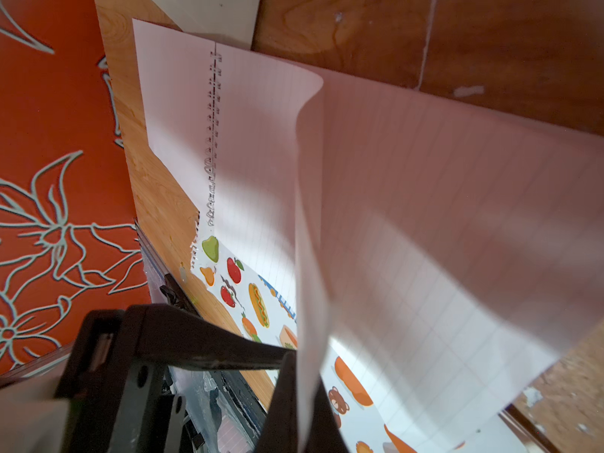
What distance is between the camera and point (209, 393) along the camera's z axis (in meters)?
0.508

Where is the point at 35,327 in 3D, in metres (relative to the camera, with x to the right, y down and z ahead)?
(-0.602, 0.213, 0.570)

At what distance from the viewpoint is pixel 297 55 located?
0.482 feet

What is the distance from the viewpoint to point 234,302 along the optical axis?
293 millimetres

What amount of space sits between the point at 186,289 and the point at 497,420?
1.448ft

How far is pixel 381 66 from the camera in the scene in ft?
0.380

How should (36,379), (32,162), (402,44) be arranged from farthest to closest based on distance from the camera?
(32,162) → (402,44) → (36,379)

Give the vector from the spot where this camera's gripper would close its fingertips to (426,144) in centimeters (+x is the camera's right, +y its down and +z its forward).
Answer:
(5.3, -8.2, 1.2)

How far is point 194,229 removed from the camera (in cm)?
34.6

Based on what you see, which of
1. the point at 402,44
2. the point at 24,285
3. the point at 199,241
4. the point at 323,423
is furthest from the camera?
the point at 24,285

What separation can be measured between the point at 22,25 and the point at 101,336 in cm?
58.2

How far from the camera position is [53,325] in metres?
0.594

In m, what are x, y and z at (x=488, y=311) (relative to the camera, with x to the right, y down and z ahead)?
(0.079, 0.034, 0.109)

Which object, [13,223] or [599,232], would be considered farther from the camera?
[13,223]

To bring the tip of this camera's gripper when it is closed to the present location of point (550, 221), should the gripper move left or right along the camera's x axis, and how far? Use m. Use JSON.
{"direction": "right", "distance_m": 0.086}

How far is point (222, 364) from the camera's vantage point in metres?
0.122

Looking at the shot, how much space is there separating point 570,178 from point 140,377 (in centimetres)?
17.5

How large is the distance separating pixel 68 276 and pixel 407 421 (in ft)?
2.384

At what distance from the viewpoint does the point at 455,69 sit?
9.7 centimetres

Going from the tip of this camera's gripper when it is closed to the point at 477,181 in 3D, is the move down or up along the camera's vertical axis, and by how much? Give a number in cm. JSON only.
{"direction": "up", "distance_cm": 6.5}

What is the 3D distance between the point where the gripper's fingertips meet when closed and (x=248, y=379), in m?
0.290

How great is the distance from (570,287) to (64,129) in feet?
2.284

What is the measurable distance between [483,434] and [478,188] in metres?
0.112

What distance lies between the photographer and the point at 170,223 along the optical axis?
413mm

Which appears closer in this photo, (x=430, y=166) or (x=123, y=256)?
(x=430, y=166)

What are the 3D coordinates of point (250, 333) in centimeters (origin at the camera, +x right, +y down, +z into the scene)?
(-5.8, 11.0, 28.4)
